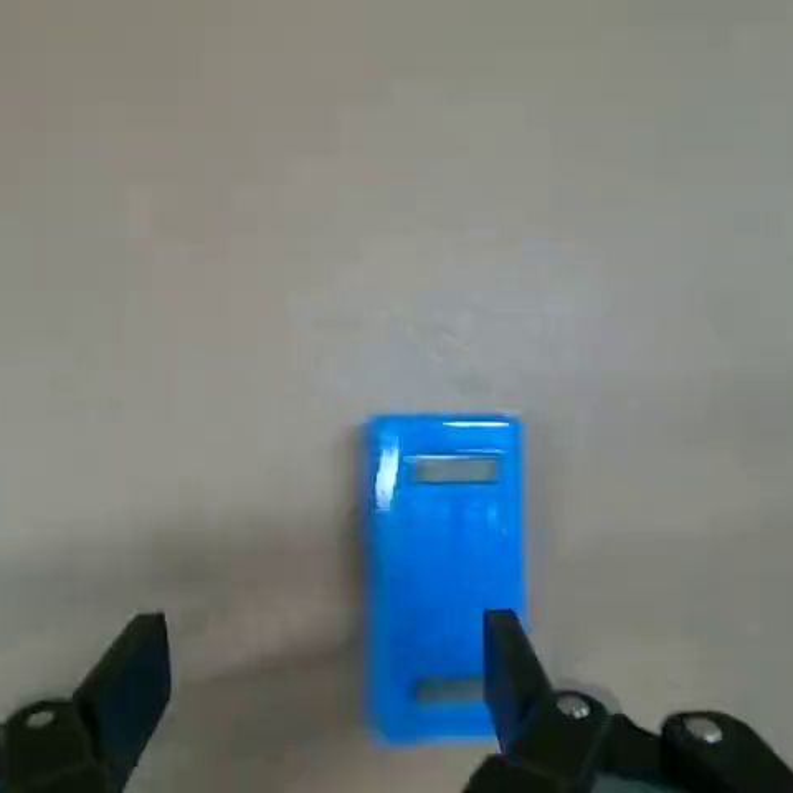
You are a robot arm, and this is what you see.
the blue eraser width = 5.4 cm
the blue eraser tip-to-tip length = 11.1 cm
